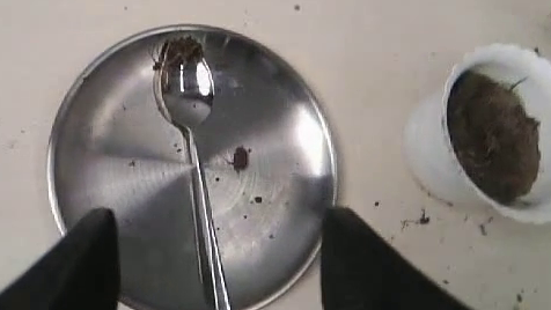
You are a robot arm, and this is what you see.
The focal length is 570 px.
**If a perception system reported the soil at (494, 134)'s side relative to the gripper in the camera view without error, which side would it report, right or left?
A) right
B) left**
A

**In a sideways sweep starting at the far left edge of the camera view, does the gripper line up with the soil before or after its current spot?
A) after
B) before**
A

